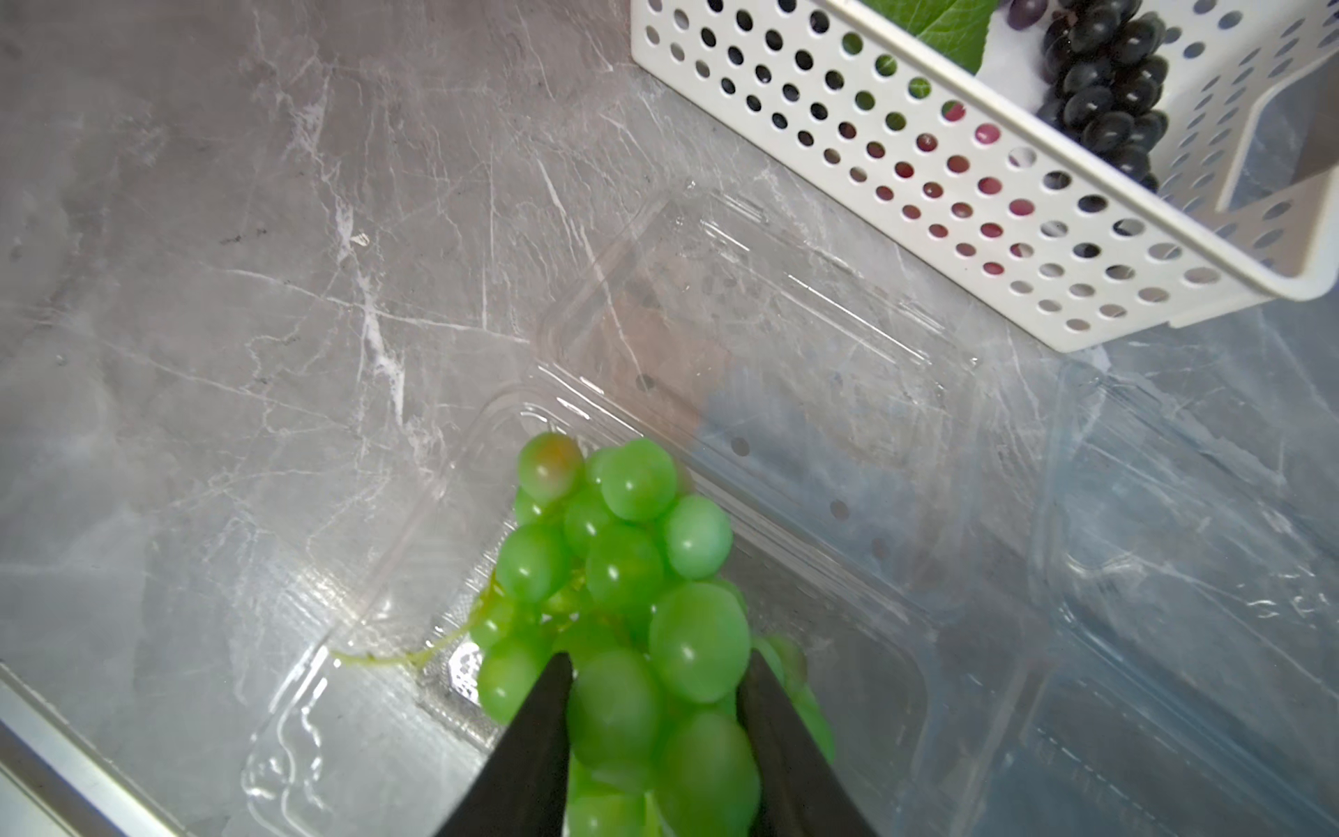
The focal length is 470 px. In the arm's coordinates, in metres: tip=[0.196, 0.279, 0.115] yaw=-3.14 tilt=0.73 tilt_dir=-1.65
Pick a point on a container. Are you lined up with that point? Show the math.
Container: pixel (722, 344)
Spot straight below the gripper: (639, 608)
Error right in the image ≈ 0.038 m
Error up in the image ≈ 0.112 m
Image right, in the arm's axes = (cos(yaw), sin(yaw)) = (cos(-3.14), sin(-3.14)) = (-1.000, -0.002)
Image up, in the arm's axes = (-sin(yaw), cos(yaw)) = (0.002, -1.000)
Move = error right * image right + error up * image up = 0.038 * (-1.000, -0.002) + 0.112 * (0.002, -1.000) = (-0.038, -0.112) m
Goal = tip + move = (0.196, 0.279) + (-0.038, -0.112) = (0.158, 0.167) m
Distance to move = sqrt((-0.038)^2 + (-0.112)^2) = 0.118 m
Lined up (within 0.02 m)? 0.118 >= 0.02, so no
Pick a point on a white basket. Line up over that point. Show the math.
White basket: pixel (1053, 236)
Spot straight below the gripper: (639, 608)
Error right in the image ≈ 0.165 m
Error up in the image ≈ 0.139 m
Image right, in the arm's axes = (cos(yaw), sin(yaw)) = (cos(-3.14), sin(-3.14)) = (-1.000, -0.002)
Image up, in the arm's axes = (-sin(yaw), cos(yaw)) = (0.002, -1.000)
Move = error right * image right + error up * image up = 0.165 * (-1.000, -0.002) + 0.139 * (0.002, -1.000) = (-0.165, -0.139) m
Goal = tip + move = (0.196, 0.279) + (-0.165, -0.139) = (0.031, 0.140) m
Distance to move = sqrt((-0.165)^2 + (-0.139)^2) = 0.216 m
Already lined up (within 0.02 m)? 0.216 >= 0.02, so no
